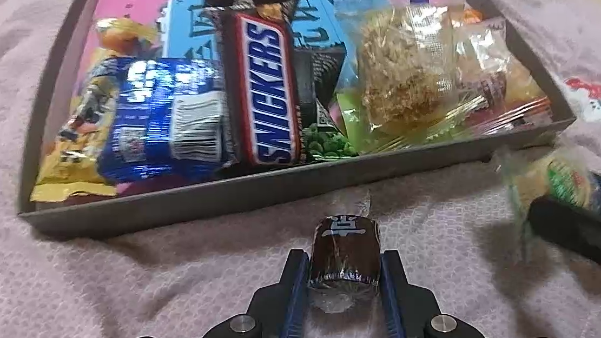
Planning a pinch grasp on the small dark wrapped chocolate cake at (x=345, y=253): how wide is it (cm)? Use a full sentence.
A gripper closing on the small dark wrapped chocolate cake at (x=345, y=253) needs an opening of about 2.5 centimeters.
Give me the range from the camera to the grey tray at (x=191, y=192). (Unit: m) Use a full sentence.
From the viewpoint of this photo, the grey tray at (x=191, y=192) is 0.106 meters away.
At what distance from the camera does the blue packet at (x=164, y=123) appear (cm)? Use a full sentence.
From the viewpoint of this photo, the blue packet at (x=164, y=123) is 11.8 centimeters away.
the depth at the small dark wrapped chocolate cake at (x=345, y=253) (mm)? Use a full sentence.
From where the picture was taken, the small dark wrapped chocolate cake at (x=345, y=253) is about 114 millimeters away.
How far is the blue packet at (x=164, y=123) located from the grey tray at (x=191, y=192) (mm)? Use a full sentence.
Measured in 3D, the distance from the blue packet at (x=164, y=123) to the grey tray at (x=191, y=192) is 35 millimeters.
